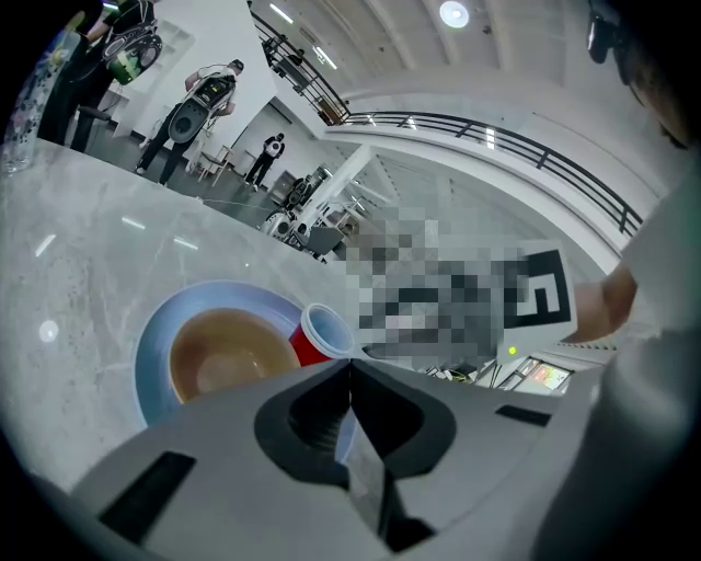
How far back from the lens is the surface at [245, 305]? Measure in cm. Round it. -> 21
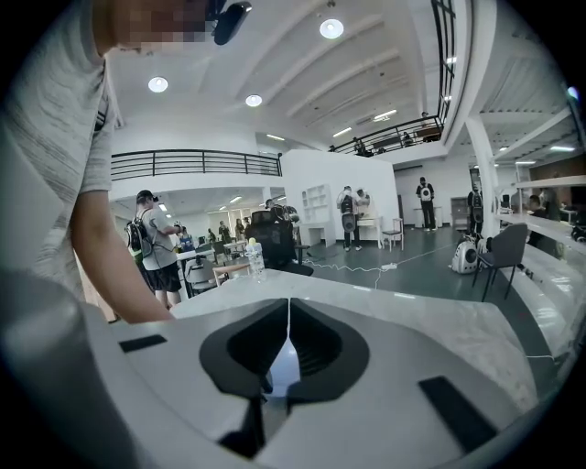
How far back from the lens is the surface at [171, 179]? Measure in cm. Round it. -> 300
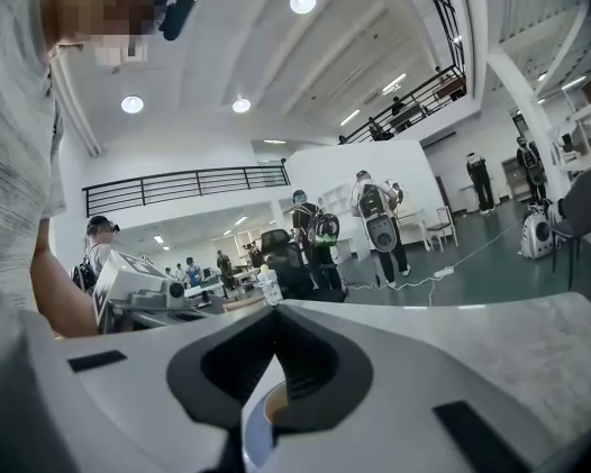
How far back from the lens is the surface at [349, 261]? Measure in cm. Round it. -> 433
